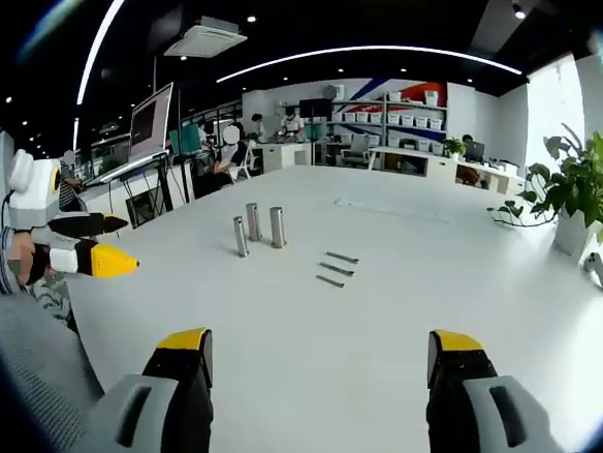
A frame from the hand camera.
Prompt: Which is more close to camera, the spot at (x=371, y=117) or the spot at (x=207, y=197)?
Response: The spot at (x=207, y=197)

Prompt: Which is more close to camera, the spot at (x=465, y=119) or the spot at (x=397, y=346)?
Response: The spot at (x=397, y=346)

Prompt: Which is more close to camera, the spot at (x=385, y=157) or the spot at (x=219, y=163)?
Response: The spot at (x=219, y=163)

